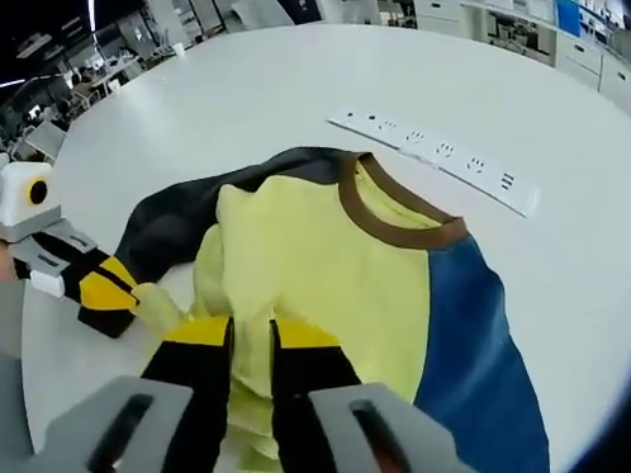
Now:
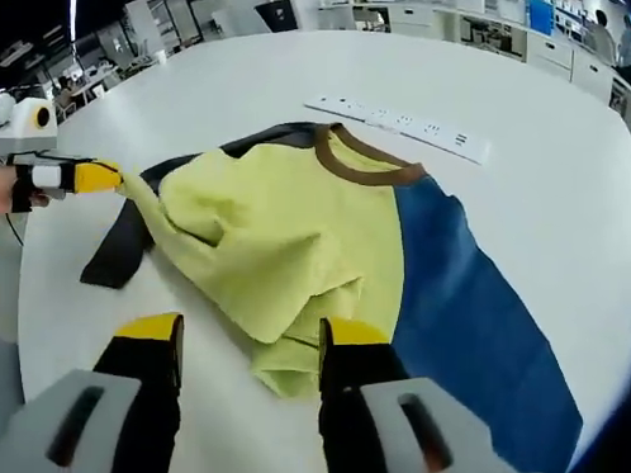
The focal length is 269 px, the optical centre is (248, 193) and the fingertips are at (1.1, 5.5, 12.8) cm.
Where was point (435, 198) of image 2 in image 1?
[474, 268]
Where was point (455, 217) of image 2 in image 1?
[493, 299]
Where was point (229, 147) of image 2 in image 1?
[244, 176]
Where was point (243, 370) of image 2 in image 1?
[234, 466]
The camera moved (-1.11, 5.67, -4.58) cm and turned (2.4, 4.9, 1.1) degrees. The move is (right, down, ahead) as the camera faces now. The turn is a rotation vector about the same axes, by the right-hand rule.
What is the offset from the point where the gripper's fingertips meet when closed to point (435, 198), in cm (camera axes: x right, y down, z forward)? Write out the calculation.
Match in image 1: (474, 268)
Lens distortion: too large to triangulate
Depth: about 21.0 cm
Right of the camera: about 17.7 cm
Down from the camera: about 0.4 cm
From the fingertips = (right, down, depth) - fingertips = (17.7, 0.4, 21.0) - (1.1, 5.5, 12.8) = (16.6, -5.1, 8.2) cm
If I closed now, would that point be between the fingertips? no
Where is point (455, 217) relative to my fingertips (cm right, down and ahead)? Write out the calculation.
Match in image 1: (493, 299)
Lens distortion: too large to triangulate
Depth: about 18.0 cm
Right of the camera: about 17.8 cm
Down from the camera: about 2.0 cm
From the fingertips = (right, down, depth) - fingertips = (17.8, 2.0, 18.0) - (1.1, 5.5, 12.8) = (16.7, -3.5, 5.2) cm
If I closed now, would that point be between the fingertips? no
